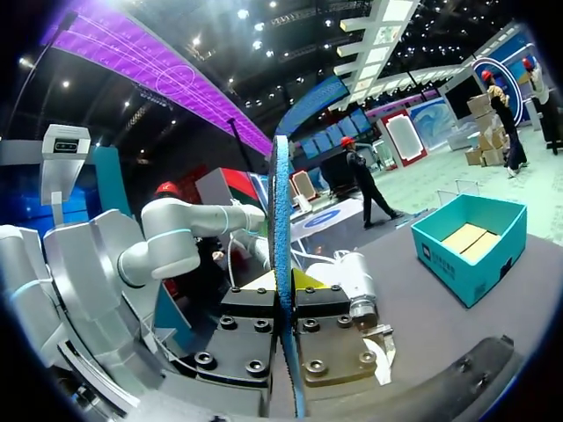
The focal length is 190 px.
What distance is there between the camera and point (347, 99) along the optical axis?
23.955ft

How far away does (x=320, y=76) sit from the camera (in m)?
6.780

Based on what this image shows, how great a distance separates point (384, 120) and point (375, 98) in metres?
1.511

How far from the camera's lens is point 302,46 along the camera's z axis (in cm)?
491.9

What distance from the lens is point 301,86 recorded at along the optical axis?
7114mm

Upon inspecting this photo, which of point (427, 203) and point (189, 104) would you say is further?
point (189, 104)

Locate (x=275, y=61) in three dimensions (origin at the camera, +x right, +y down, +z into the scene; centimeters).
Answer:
(-35.7, -515.8, 538.9)

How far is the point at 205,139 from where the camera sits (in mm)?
7414

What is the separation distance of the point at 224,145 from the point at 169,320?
7.314 meters

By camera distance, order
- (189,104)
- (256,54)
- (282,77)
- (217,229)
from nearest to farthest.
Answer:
(217,229) → (256,54) → (189,104) → (282,77)

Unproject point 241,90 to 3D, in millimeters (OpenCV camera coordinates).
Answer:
(-1752, -4426, 6334)

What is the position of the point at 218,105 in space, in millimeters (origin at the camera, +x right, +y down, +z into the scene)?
(-2623, -3778, 6289)

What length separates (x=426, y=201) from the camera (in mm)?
2815

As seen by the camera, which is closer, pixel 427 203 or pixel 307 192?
pixel 427 203

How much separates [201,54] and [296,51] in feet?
10.918

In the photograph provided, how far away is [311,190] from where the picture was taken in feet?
25.845

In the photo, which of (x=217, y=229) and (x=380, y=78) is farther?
(x=380, y=78)

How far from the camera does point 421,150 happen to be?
633.8 cm

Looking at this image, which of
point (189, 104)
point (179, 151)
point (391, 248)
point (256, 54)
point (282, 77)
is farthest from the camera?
point (179, 151)

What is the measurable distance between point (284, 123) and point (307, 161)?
1.974 meters

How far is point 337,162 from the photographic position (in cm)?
700.9

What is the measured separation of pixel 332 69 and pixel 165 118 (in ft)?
23.090

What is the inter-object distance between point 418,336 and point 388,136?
838.3 centimetres
